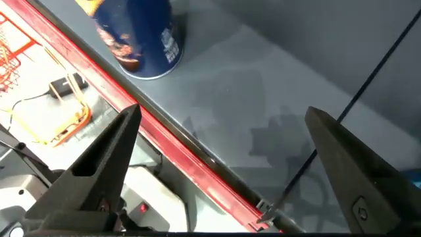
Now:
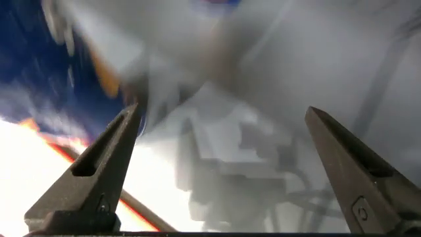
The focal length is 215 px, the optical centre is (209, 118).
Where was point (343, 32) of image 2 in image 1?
out of view
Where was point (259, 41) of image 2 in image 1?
out of view
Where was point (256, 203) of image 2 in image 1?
[266, 126]
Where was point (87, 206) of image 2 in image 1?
on the gripper
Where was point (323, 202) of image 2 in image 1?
hidden
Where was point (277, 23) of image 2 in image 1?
out of view
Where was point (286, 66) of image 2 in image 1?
[311, 12]
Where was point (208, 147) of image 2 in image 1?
[226, 74]
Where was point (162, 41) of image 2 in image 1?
out of view
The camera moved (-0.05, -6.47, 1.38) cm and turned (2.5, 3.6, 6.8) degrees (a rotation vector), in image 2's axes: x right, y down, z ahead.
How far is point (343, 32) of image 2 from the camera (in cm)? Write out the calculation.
Same point in image 1: out of view, so can't triangulate
Depth by eye: about 26.0 cm
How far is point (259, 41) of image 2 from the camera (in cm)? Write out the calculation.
Same point in image 1: out of view, so can't triangulate
Depth by eye: about 25.5 cm
